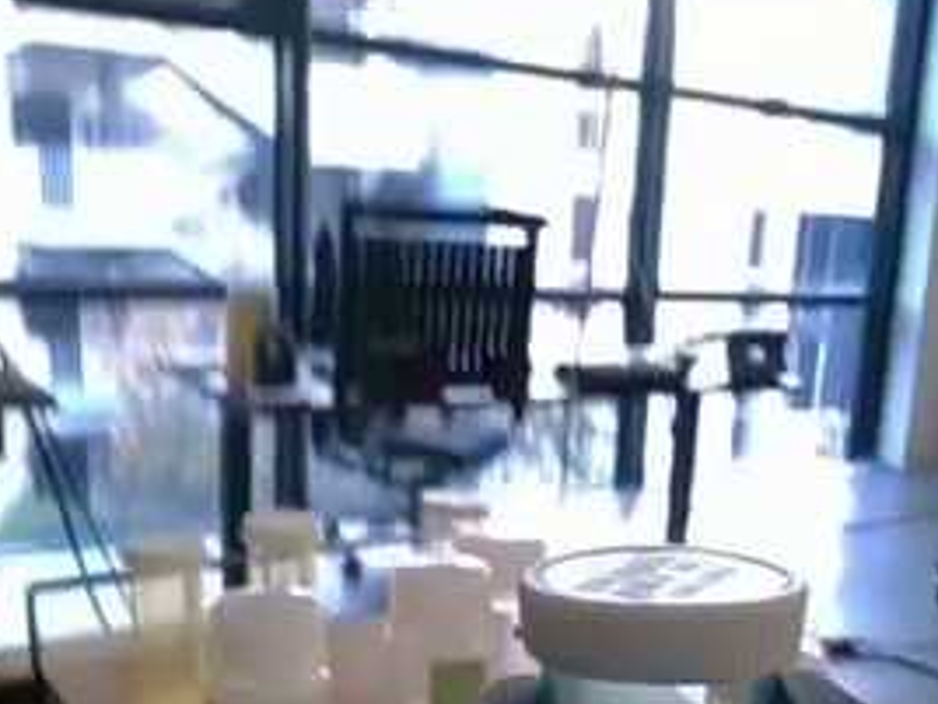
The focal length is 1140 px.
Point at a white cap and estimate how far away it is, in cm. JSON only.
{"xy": [642, 614], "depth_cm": 9.3}
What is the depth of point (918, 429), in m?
5.068
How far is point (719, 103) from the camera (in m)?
4.408
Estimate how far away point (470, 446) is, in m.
3.709
